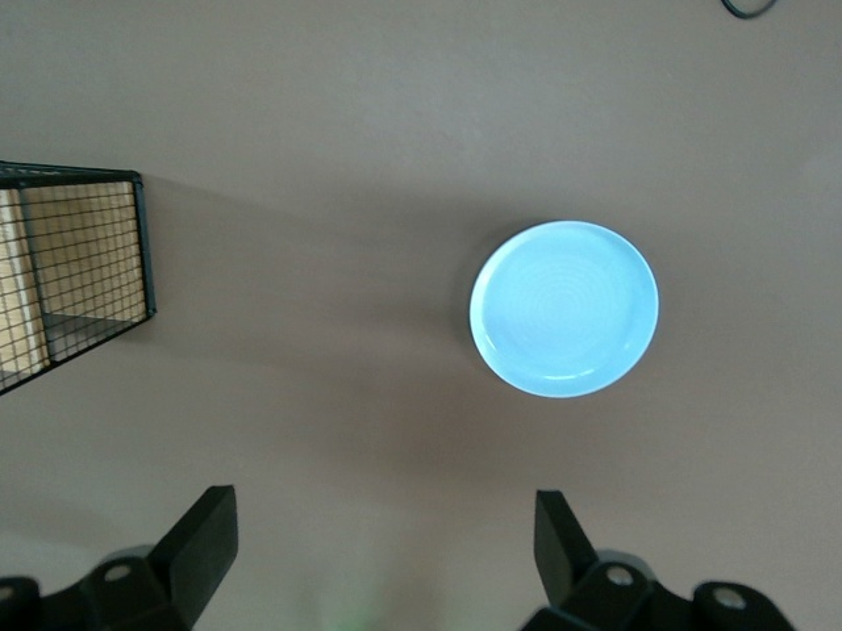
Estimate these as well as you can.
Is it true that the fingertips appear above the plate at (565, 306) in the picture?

no

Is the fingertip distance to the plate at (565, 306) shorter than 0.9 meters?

yes

